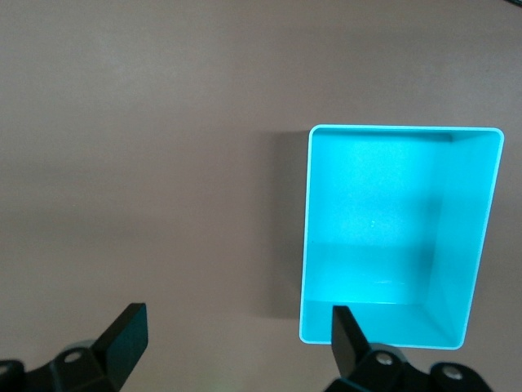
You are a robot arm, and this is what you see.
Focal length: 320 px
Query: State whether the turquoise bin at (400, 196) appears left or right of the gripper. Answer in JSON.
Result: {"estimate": "right"}
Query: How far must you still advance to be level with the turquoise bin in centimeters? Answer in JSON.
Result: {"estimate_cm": 34.5}
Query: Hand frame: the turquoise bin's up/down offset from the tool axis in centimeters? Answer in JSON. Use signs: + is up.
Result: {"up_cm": 2.1}
